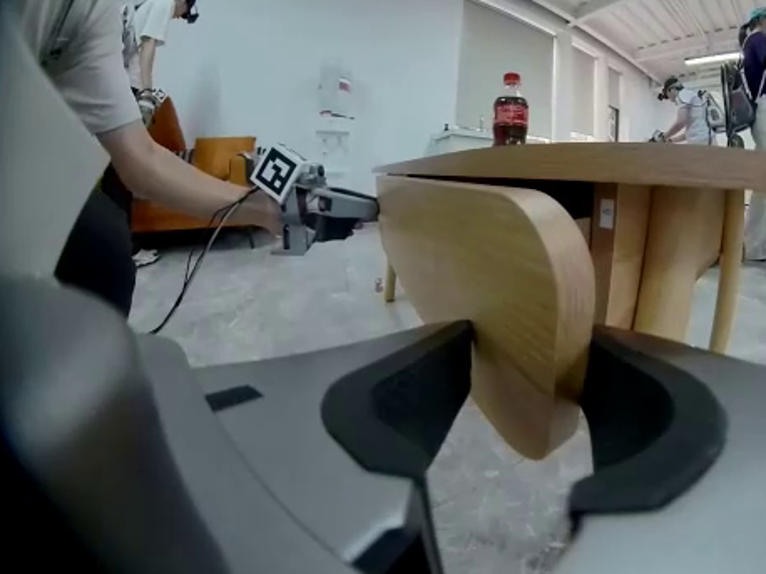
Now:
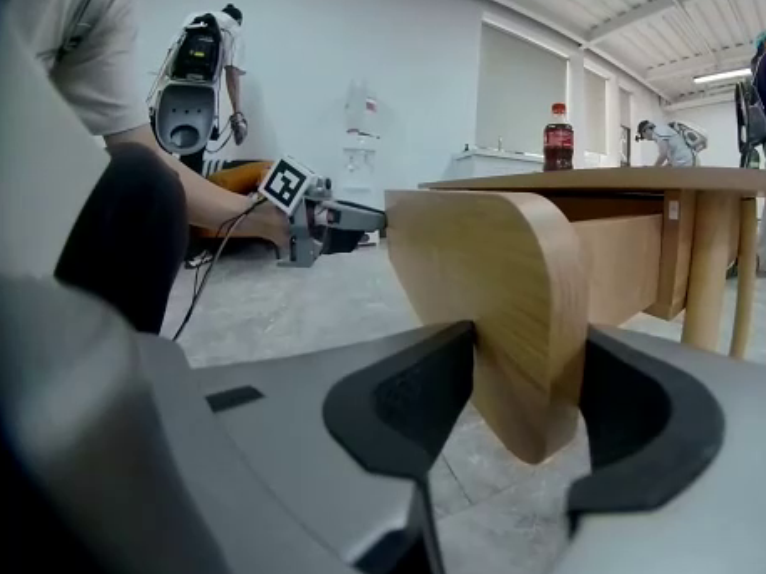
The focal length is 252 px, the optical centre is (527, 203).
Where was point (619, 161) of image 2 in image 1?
[607, 143]
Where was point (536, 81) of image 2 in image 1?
[521, 58]
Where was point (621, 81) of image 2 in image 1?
[610, 60]
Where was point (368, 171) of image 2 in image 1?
[342, 154]
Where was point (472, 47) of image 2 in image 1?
[452, 23]
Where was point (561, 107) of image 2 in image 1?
[514, 79]
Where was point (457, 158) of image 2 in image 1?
[436, 138]
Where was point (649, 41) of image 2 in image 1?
[640, 19]
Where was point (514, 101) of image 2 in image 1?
[497, 79]
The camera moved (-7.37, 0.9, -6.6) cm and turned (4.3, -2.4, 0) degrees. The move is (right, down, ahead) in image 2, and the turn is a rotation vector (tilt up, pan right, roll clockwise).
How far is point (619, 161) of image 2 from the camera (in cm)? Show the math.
In image 1: (607, 143)
Lens distortion: small
Corrected for the turn = (607, 143) rotated by (-4.3, 2.4, 0) degrees = (617, 162)
Parallax in x = 617 - 619 = -2 px, too small to triangulate
Depth ~ 453.5 cm
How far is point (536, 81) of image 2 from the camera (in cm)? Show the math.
In image 1: (521, 58)
Lens distortion: too large to triangulate
Depth ~ 330.7 cm
